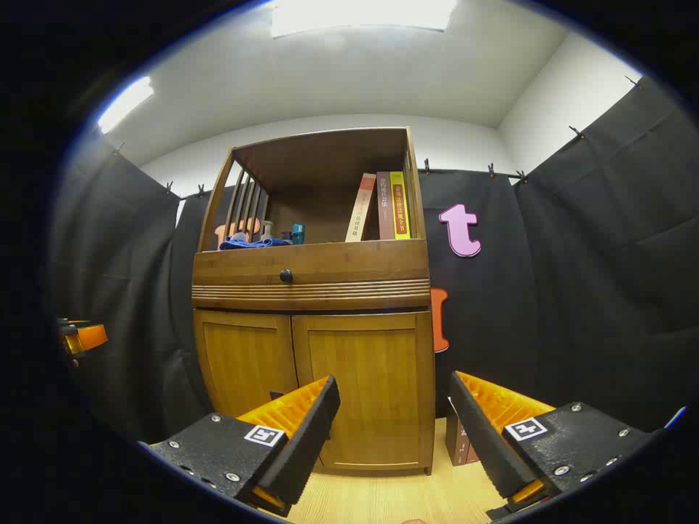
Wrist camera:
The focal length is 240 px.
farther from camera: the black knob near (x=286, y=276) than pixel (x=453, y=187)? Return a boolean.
false

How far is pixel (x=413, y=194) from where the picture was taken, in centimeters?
That's 55.1 centimeters.

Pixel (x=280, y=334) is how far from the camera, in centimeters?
44.7 centimeters or so.

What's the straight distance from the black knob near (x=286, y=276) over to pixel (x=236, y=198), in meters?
About 0.520 meters.

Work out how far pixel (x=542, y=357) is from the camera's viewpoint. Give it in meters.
Around 0.773 meters.

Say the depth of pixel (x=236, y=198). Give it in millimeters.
The camera is 763 millimeters from pixel (x=236, y=198).

